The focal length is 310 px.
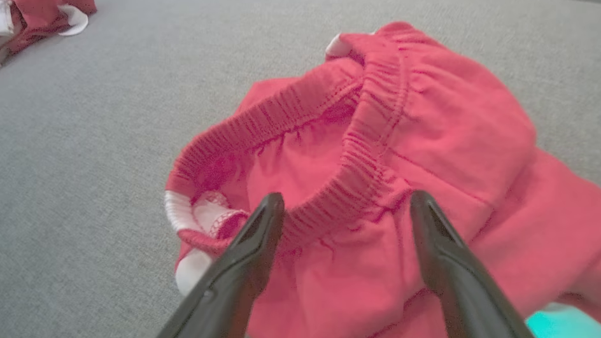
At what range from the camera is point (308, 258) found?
0.110m

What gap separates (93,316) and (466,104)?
19.5 centimetres

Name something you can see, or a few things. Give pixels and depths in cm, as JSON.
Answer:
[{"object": "garment", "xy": [444, 132], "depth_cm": 11.0}]

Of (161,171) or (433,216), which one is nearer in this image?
(433,216)

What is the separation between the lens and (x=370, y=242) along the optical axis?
0.338ft

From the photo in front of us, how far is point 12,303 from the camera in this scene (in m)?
0.181

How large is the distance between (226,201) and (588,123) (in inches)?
7.53

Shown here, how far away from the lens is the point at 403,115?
116 millimetres

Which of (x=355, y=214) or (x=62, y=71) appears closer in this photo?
(x=355, y=214)

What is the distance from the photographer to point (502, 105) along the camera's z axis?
115mm

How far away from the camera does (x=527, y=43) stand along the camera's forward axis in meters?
0.202

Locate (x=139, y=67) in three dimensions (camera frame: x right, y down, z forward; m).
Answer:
(-0.137, -0.087, 0.289)

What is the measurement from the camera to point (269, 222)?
0.312ft

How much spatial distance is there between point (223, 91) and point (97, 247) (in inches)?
4.92

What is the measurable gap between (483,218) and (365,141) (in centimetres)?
4.8

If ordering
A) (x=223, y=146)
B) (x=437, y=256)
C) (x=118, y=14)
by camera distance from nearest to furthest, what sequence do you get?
1. (x=437, y=256)
2. (x=223, y=146)
3. (x=118, y=14)

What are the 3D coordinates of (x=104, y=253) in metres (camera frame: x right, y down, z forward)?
(-0.104, 0.045, 0.179)

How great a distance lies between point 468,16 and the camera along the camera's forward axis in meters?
0.242
